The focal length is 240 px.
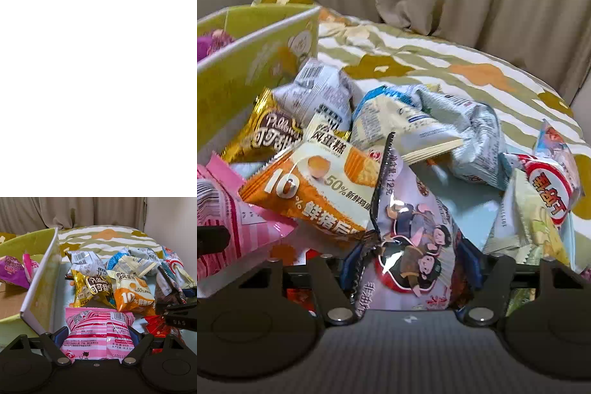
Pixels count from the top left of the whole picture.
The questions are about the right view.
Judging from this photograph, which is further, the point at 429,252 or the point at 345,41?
the point at 345,41

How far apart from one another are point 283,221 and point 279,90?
15.0cm

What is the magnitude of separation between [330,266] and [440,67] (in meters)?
0.90

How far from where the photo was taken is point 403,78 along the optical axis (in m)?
0.69

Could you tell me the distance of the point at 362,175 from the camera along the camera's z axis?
0.18 meters

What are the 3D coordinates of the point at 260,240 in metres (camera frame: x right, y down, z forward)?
(-0.093, 0.030, 0.146)

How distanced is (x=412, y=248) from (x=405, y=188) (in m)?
0.03

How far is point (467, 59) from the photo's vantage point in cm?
86.0

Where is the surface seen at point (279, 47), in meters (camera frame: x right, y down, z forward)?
(-0.147, -0.184, 0.230)

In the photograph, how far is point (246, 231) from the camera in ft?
0.45

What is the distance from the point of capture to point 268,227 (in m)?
0.15

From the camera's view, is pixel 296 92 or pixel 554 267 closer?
pixel 554 267

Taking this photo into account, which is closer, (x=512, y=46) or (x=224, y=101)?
(x=224, y=101)

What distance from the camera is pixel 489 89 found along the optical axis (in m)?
0.75

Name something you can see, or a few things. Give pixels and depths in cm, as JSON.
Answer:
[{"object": "grey cartoon-print snack bag", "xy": [416, 241], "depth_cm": 11.0}, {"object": "red-and-white bag", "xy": [551, 190], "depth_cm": 19.2}]

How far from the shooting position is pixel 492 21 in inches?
37.71

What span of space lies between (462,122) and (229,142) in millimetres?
274

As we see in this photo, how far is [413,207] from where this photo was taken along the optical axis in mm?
118
